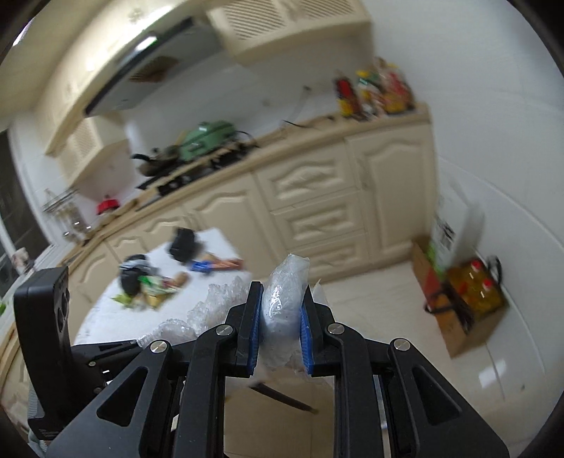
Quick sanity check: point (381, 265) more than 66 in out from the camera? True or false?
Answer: false
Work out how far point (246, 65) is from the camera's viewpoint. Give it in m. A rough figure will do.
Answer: Roughly 1.01 m from the viewpoint.
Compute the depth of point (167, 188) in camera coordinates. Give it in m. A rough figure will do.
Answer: 1.11 m or so.
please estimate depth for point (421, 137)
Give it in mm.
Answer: About 684 mm.
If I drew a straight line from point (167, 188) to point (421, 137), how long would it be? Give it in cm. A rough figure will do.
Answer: The distance is about 130 cm.
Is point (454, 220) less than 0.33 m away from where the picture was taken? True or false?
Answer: false
